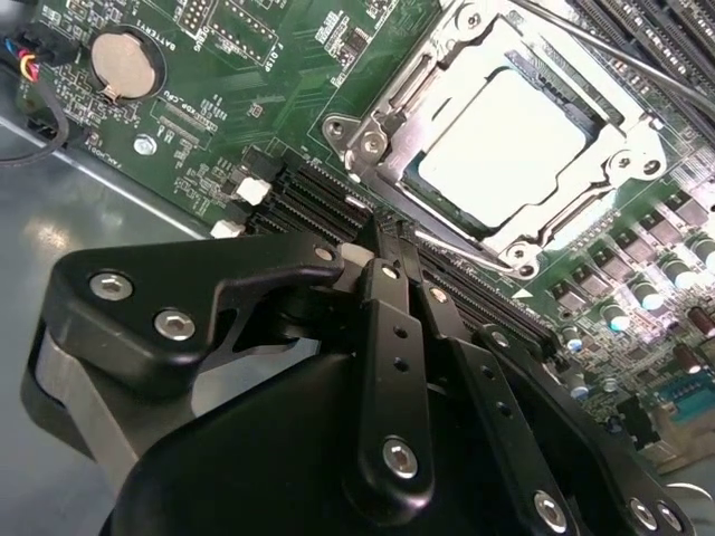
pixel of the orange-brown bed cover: no orange-brown bed cover in view
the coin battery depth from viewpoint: 13.8 centimeters
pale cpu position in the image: [502, 145]
